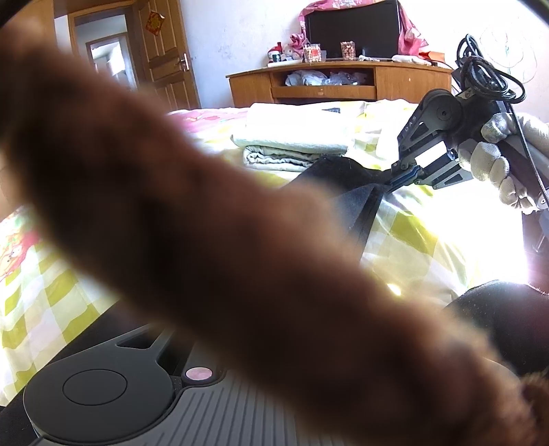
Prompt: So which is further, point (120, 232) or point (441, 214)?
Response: point (441, 214)

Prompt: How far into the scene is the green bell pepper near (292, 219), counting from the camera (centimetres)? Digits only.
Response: green bell pepper not found

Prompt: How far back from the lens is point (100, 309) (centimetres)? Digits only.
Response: 18.0

